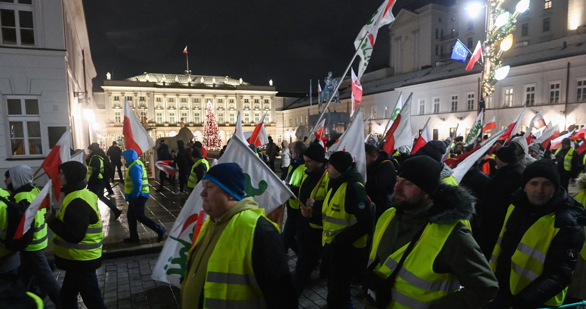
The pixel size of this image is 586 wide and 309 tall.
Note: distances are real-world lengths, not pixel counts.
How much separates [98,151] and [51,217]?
6.58 metres

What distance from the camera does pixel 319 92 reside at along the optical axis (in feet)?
125

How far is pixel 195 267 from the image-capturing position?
6.66ft

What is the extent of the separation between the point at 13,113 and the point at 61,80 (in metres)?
2.07

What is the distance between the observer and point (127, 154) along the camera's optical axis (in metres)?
6.28

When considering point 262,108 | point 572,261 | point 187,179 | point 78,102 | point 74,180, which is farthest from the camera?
point 262,108

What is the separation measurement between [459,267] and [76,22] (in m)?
25.8

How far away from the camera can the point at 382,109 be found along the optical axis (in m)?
42.3

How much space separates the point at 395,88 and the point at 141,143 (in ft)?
121

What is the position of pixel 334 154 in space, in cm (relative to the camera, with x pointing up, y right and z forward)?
(0, 46, 371)

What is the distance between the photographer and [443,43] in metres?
47.9

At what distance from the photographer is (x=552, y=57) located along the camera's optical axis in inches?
1024

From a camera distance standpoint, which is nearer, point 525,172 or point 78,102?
point 525,172

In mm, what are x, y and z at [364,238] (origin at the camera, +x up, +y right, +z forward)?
(-880, 750, 3523)

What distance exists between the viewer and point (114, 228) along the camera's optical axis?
7.68 m

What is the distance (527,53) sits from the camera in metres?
31.3

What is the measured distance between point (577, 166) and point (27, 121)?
1843 centimetres

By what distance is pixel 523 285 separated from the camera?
2.54 m

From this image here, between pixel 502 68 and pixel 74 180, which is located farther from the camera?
pixel 502 68

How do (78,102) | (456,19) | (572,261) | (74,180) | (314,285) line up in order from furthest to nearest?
(456,19) → (78,102) → (314,285) → (74,180) → (572,261)

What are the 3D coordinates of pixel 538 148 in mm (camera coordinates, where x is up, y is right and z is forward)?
(175, 6946, 9477)

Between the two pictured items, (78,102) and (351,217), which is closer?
(351,217)

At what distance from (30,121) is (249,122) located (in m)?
60.3
